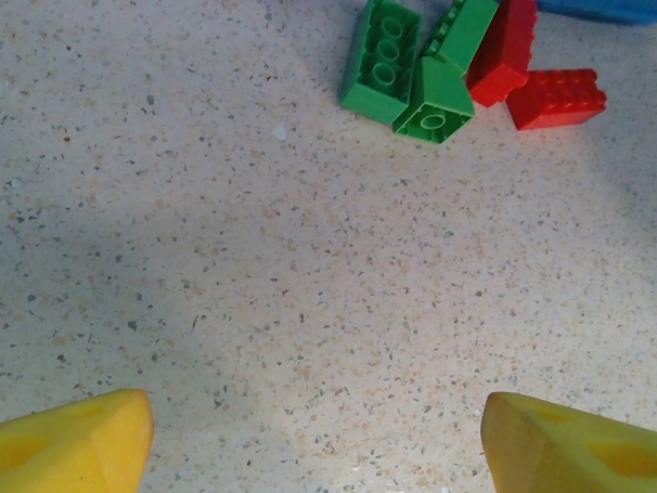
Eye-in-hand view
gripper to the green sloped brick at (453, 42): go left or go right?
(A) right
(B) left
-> (A) right
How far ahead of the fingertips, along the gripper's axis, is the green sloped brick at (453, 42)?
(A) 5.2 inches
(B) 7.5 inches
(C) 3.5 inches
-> (B) 7.5 inches
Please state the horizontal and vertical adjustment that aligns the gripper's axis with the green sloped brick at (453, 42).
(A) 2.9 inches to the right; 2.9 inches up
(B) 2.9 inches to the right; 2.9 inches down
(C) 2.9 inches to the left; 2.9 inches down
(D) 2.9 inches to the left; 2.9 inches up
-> (A) 2.9 inches to the right; 2.9 inches up
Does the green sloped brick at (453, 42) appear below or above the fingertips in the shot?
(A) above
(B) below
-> (A) above
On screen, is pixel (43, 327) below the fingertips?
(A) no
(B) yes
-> (A) no
